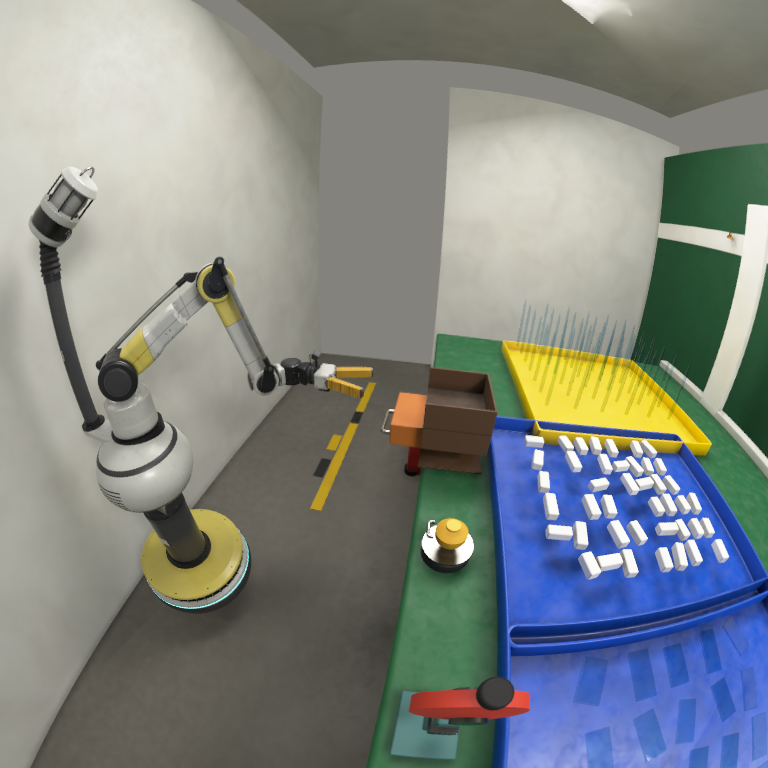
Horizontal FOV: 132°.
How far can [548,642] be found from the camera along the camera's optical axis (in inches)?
17.24

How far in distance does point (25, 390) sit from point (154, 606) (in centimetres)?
102.4

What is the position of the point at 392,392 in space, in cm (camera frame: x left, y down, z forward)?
(-7.0, 7.0, 275.1)

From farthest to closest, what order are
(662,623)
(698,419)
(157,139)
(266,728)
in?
1. (698,419)
2. (157,139)
3. (266,728)
4. (662,623)

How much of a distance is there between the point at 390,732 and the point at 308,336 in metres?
2.965

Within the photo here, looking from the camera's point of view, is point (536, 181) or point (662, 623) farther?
point (536, 181)

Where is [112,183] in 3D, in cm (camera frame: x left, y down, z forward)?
(98.3, -72.6, 77.0)

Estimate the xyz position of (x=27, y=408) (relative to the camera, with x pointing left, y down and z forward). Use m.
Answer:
(1.100, 0.076, 0.606)

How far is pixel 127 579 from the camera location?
99.3cm

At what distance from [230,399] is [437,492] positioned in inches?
59.13

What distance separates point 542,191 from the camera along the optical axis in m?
2.215

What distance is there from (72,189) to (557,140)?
10.050 ft

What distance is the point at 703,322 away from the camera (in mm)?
1574

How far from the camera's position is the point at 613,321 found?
2567 mm

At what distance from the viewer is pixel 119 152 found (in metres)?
0.740

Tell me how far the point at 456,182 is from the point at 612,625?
2844mm

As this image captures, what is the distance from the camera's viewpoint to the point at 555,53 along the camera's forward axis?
1.385 meters

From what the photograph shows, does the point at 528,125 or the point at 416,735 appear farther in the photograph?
the point at 528,125

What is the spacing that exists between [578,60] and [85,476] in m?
3.862

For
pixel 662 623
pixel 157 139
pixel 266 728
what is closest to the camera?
pixel 662 623

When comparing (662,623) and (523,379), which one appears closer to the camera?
(662,623)

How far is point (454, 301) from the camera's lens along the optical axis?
2.803m

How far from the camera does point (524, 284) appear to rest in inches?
102.83
